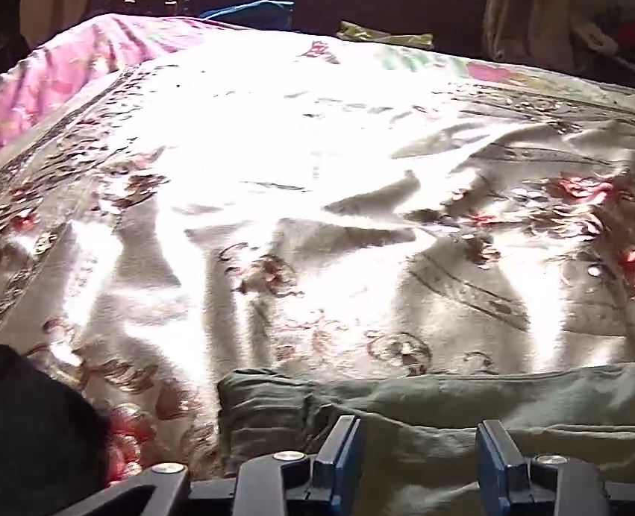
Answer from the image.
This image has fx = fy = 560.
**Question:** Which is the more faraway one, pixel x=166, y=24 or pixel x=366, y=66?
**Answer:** Pixel x=166, y=24

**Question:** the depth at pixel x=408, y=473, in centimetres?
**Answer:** Approx. 22.5 centimetres

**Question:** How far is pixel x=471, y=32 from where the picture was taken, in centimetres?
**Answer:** Approx. 204.6 centimetres

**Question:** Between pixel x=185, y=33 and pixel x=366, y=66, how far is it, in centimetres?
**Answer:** Approx. 45.2 centimetres

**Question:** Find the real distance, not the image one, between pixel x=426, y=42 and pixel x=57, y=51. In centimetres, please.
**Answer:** Approx. 135.0 centimetres

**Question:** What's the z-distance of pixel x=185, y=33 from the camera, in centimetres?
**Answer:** Approx. 114.6 centimetres

